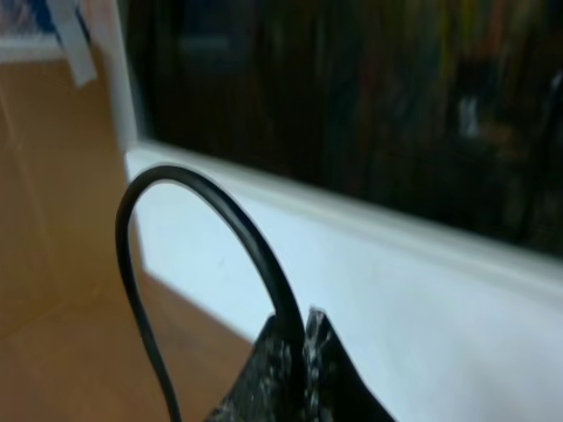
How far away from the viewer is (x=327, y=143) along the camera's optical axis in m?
0.606

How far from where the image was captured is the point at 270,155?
2.282ft

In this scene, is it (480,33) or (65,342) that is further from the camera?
(65,342)

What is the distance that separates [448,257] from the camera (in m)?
0.475

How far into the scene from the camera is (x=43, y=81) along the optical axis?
2.522 feet

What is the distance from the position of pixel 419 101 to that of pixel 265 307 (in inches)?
19.47

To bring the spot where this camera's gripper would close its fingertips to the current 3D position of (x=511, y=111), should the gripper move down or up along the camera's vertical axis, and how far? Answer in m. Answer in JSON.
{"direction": "up", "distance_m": 0.149}

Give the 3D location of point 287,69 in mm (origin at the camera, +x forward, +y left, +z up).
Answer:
(608, -11, 227)

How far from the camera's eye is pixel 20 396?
72.2 cm

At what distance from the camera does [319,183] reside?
0.643 meters

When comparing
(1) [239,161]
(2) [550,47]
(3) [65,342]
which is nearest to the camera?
(2) [550,47]

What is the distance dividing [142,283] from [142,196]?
24.2 centimetres

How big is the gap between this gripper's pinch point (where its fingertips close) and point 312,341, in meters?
0.022

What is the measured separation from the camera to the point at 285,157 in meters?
0.674

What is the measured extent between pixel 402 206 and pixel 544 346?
0.793 ft

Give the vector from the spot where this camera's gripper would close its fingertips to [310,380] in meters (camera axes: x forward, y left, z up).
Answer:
(-0.033, -0.003, 0.007)

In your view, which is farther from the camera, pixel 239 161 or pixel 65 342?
pixel 65 342

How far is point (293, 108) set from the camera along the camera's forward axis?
2.053ft

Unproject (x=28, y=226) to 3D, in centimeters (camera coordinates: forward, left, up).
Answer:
(82.7, 54.6, -3.4)

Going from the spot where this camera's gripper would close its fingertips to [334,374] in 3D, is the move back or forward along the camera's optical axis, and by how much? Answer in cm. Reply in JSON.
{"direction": "back", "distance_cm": 3.2}

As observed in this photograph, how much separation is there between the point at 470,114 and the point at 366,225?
0.650 ft

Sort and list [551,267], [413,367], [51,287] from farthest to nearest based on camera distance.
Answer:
[51,287] → [413,367] → [551,267]

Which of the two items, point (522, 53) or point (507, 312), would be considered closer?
point (522, 53)

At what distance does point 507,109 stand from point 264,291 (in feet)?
1.720

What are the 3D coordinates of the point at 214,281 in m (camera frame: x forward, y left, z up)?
(0.883, 0.155, -0.164)

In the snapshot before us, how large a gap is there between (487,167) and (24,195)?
86.3 centimetres

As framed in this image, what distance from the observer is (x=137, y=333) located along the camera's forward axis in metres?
0.868
